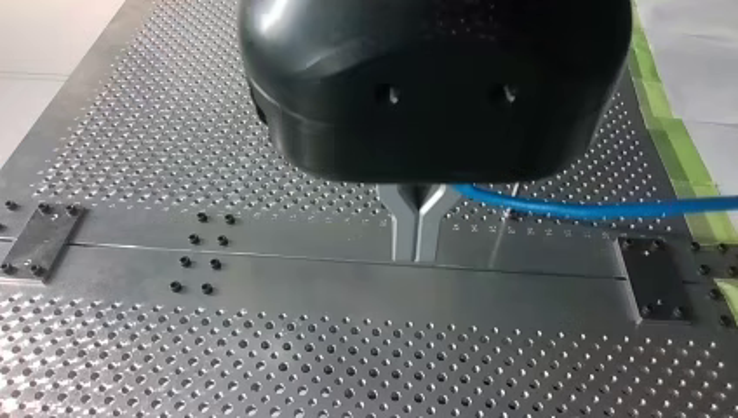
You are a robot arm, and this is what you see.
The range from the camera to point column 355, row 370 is 47 cm.
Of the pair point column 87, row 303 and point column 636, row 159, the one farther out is point column 636, row 159.
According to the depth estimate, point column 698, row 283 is 53 cm from the camera.
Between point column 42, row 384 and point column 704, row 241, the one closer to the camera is point column 42, row 384.
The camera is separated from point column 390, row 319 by 50 cm.
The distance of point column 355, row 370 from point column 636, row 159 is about 44 cm.
